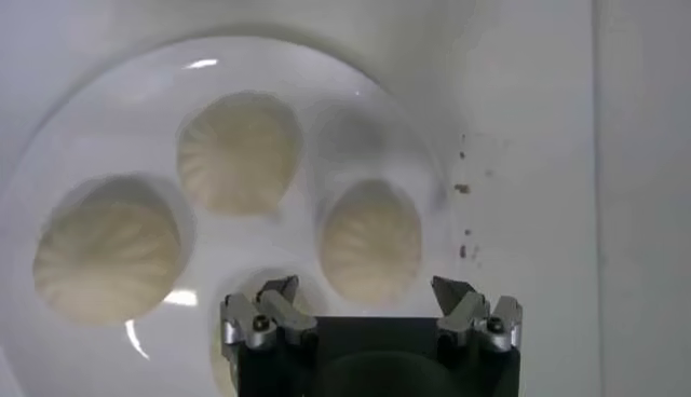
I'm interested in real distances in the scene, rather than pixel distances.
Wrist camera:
Length of the straight line joining the spot at pixel (92, 147) and the spot at pixel (527, 318)? -> 0.385 m
Range to the spot at pixel (290, 368)? -> 0.134 m
Which is nearer to us in this shot, the spot at pixel (69, 132) or the spot at pixel (462, 235)? -> The spot at pixel (69, 132)
